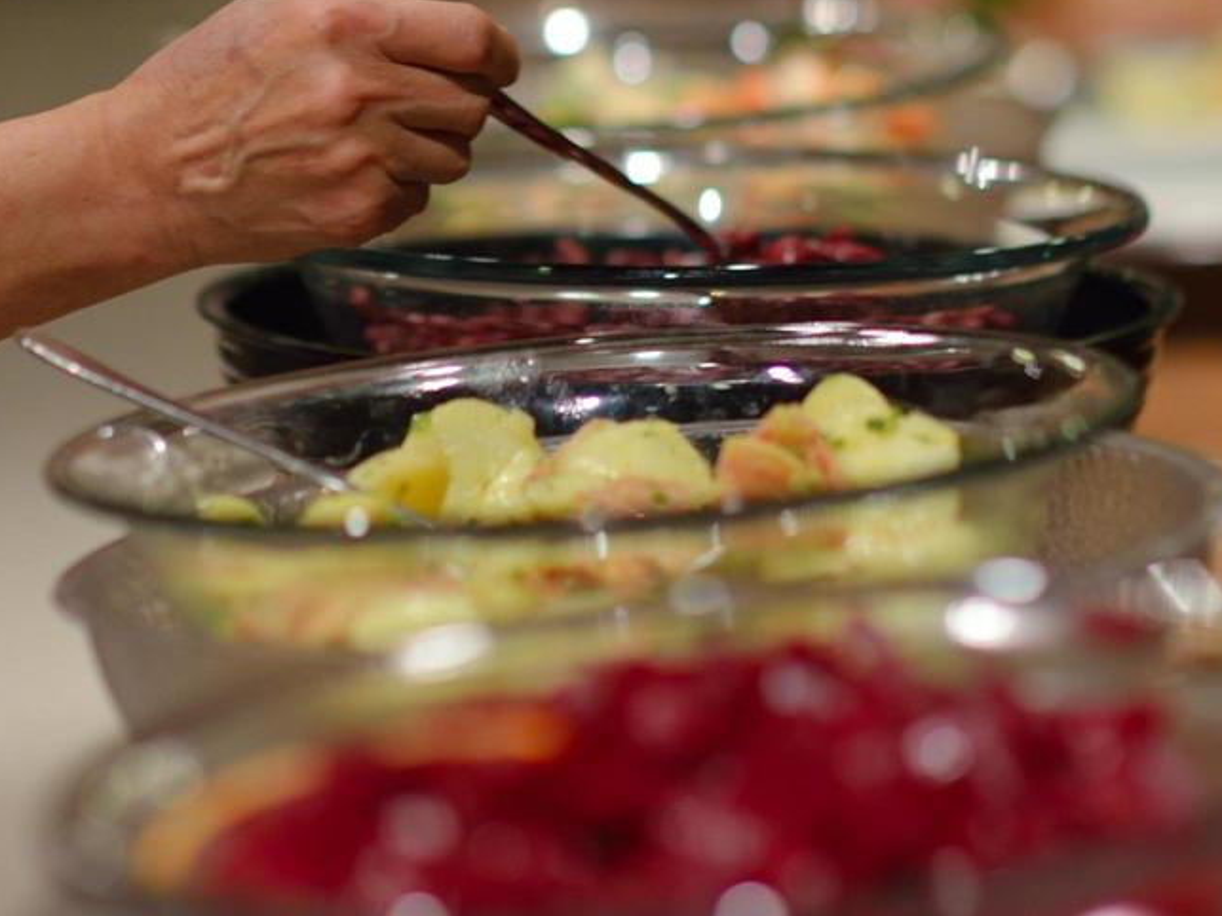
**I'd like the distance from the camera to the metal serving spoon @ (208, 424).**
around 1.011 m

